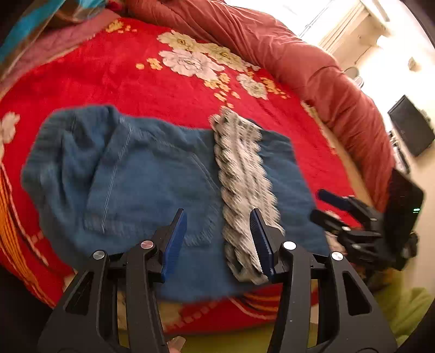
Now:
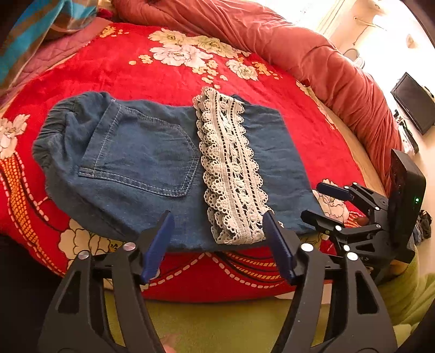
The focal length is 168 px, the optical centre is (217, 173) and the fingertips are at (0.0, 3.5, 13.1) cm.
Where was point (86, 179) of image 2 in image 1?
[95, 237]
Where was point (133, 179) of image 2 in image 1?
[152, 229]
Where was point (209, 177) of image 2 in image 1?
[231, 214]
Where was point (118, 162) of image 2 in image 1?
[131, 208]
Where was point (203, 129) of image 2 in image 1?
[222, 157]
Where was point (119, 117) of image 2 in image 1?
[129, 143]
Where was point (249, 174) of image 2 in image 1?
[267, 209]
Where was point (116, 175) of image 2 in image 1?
[130, 226]
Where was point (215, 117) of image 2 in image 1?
[234, 145]
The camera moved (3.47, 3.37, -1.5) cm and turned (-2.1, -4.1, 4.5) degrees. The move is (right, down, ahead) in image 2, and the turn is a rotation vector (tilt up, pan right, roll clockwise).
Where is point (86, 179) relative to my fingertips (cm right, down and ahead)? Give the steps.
Same point in image 1: (95, 237)
Lens distortion: too large to triangulate
Estimated depth ≈ 9.6 cm
Right of the camera ≈ -9.6 cm
Down from the camera ≈ 0.5 cm
Offset = (right, down, depth) - fingertips = (-9.6, 0.5, 9.6) - (0.0, 3.5, 13.1) = (-9.6, -3.0, -3.5) cm
Would closing now pinch that exact spot? no
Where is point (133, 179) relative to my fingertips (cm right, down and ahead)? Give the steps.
Same point in image 1: (152, 229)
Lens distortion: too large to triangulate
Estimated depth ≈ 12.7 cm
Right of the camera ≈ -6.9 cm
Down from the camera ≈ 0.5 cm
Offset = (right, down, depth) - fingertips = (-6.9, 0.5, 12.7) - (0.0, 3.5, 13.1) = (-6.9, -3.0, -0.4) cm
Would closing now pinch that exact spot? no
